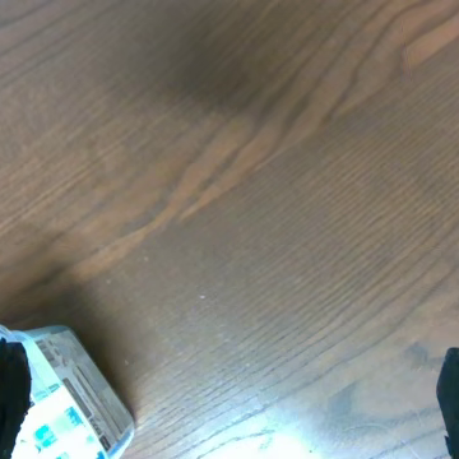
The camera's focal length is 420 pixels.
The end effector points straight at the container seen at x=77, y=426 after shifting 10.5cm to the left and 16.4cm down.
Along where the gripper points, the separation between its tips and the container is 12.2cm.
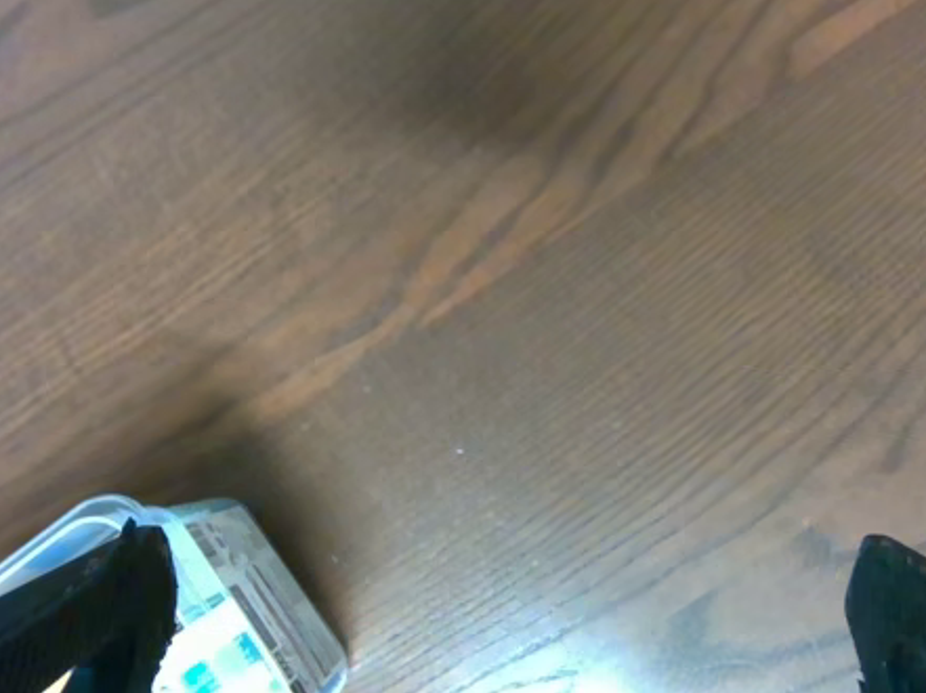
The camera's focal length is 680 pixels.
The end effector points straight at the container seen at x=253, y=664 after shifting 10.5cm to the left and 16.4cm down.
Along where the gripper points, the separation between its tips and the container is 12.3cm.
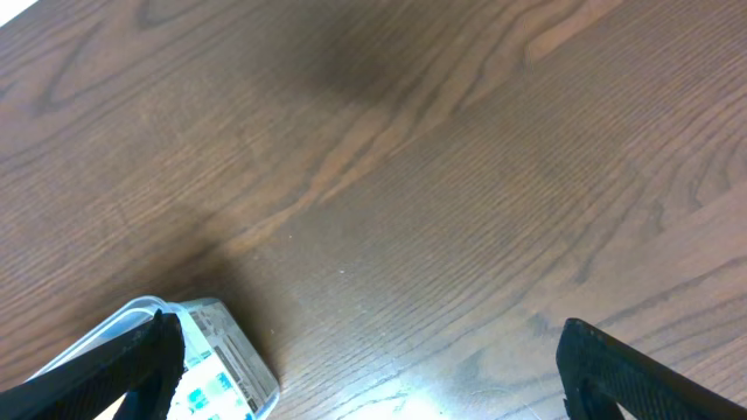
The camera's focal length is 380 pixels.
The end effector points straight at the container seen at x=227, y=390 after shifting 10.5cm to the left and 16.4cm down.
Along where the gripper points, the separation between its tips and the container is 12.3cm.
